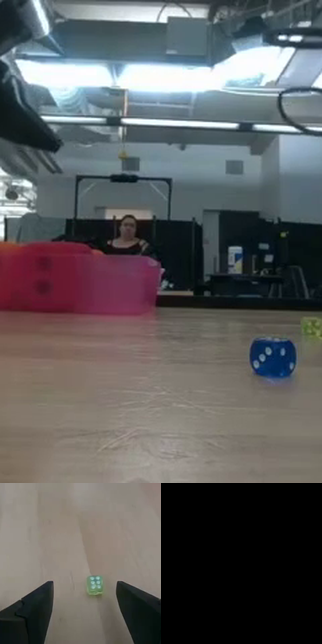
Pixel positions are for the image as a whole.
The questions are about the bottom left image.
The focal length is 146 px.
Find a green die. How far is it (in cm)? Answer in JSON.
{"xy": [94, 585], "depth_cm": 12.7}
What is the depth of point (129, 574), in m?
0.134
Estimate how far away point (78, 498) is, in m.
0.187
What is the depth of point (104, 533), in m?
0.158
